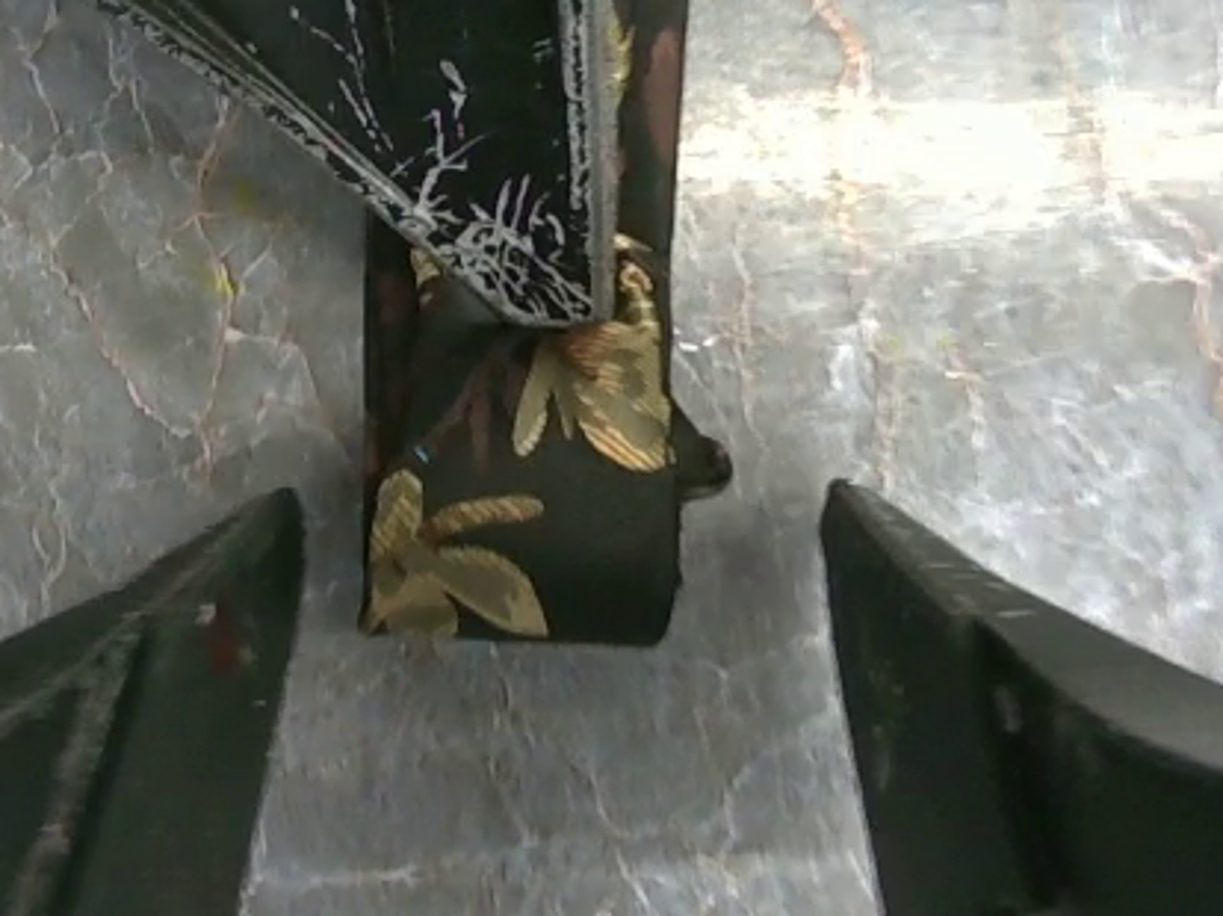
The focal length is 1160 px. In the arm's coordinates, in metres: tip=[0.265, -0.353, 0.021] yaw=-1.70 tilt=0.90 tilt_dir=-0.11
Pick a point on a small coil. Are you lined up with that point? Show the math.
Small coil: pixel (512, 524)
Spot straight below the gripper: (562, 518)
Error right in the image ≈ -0.005 m
Error up in the image ≈ 0.000 m
Image right, in the arm's axes = (cos(yaw), sin(yaw)) = (cos(-1.70), sin(-1.70)) = (-0.129, -0.992)
Image up, in the arm's axes = (-sin(yaw), cos(yaw)) = (0.992, -0.129)
Move = error right × image right + error up × image up = -0.005 × (-0.129, -0.992) + 0.000 × (0.992, -0.129) = (0.001, 0.005) m
Target = tip + move = (0.265, -0.353) + (0.001, 0.005) = (0.266, -0.348) m
Length of the move = √(0.001² + 0.005²) = 0.005 m
Lined up (within 0.02 m)? 0.005 < 0.02, so yes
